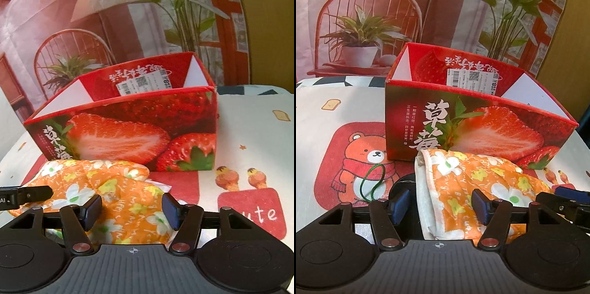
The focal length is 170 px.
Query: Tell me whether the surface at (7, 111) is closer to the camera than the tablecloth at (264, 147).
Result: No
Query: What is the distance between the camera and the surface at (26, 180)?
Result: 12.8 inches
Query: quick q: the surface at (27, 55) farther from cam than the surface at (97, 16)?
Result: Yes
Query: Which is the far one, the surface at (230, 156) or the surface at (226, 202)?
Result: The surface at (230, 156)
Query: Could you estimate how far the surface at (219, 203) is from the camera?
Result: 7.7 inches
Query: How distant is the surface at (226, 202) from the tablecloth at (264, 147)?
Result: 5.3 inches
